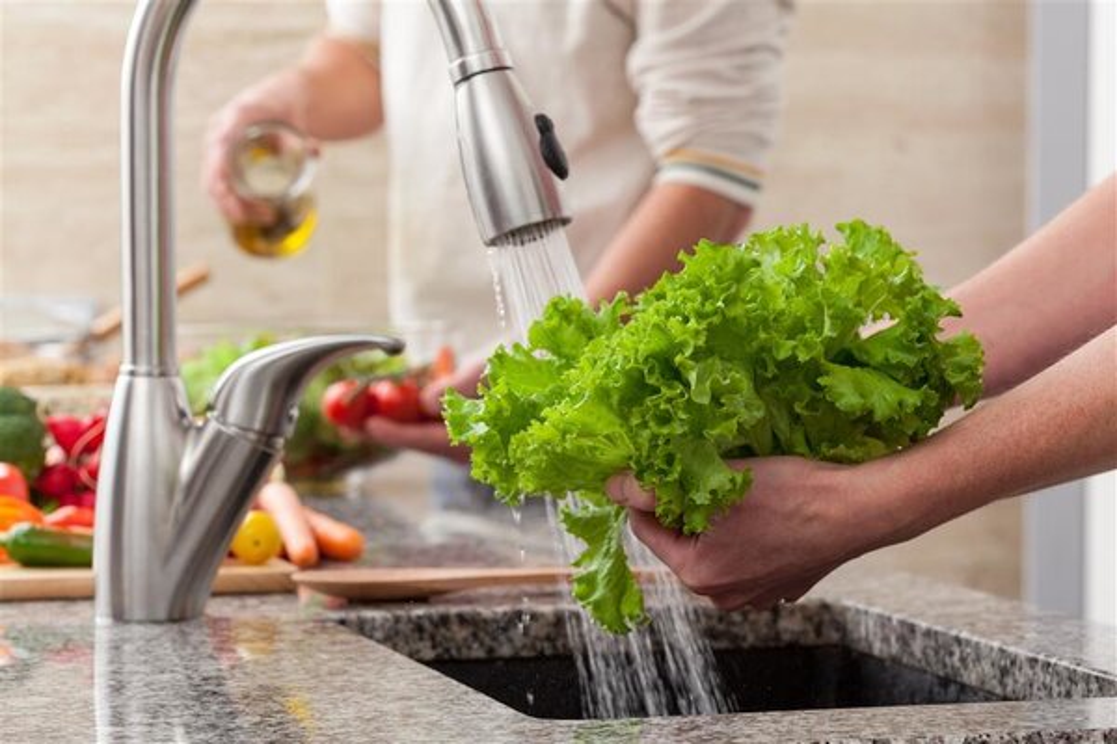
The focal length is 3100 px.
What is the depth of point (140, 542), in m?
2.578
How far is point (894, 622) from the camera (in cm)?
260.4
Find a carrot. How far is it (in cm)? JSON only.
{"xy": [289, 523], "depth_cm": 300.6}
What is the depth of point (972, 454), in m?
2.185
